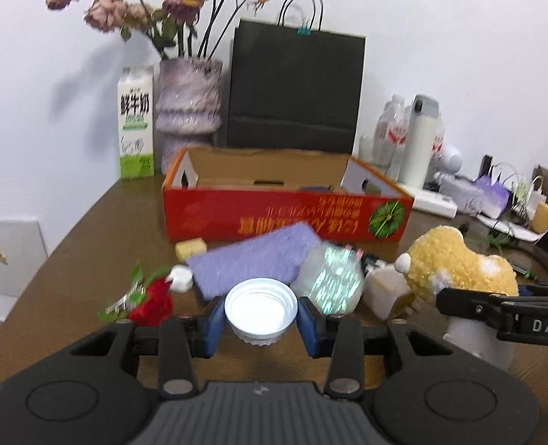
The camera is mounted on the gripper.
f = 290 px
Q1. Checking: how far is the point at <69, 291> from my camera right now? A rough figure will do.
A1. 23 centimetres

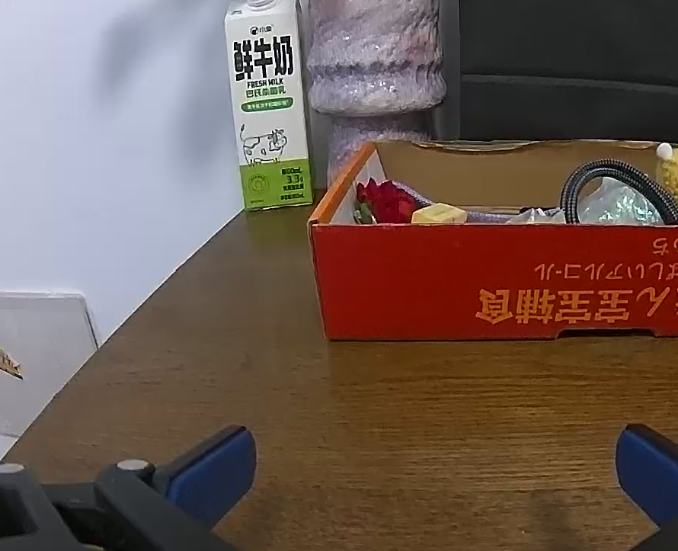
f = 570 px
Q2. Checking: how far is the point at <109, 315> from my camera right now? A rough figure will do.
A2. 85 centimetres

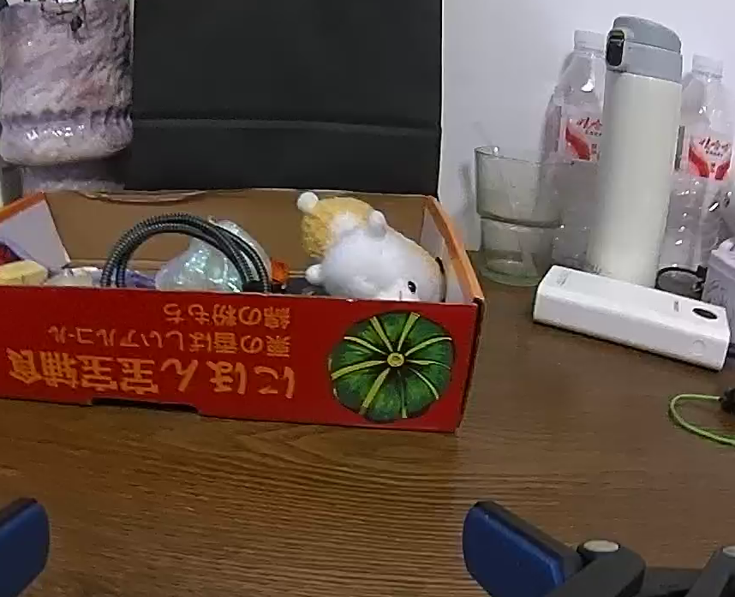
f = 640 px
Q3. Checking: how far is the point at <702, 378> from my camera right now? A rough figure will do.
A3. 40 centimetres

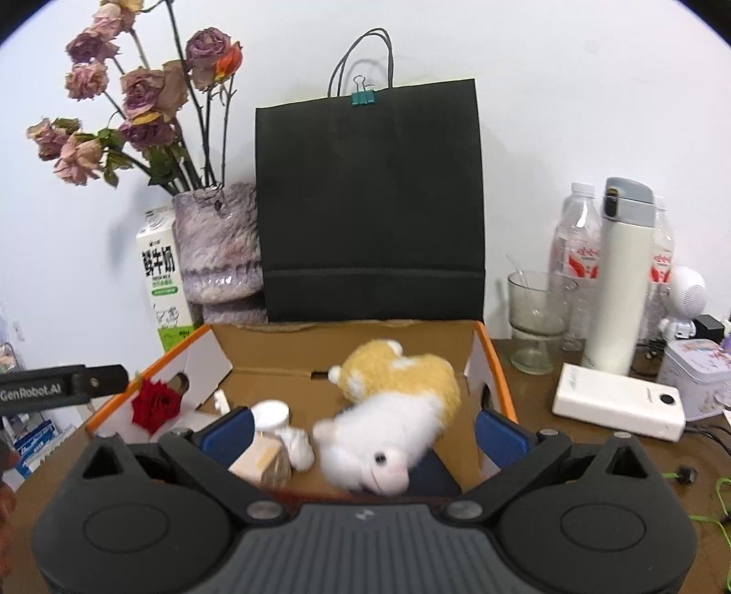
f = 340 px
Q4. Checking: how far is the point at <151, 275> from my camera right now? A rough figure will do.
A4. 44 centimetres

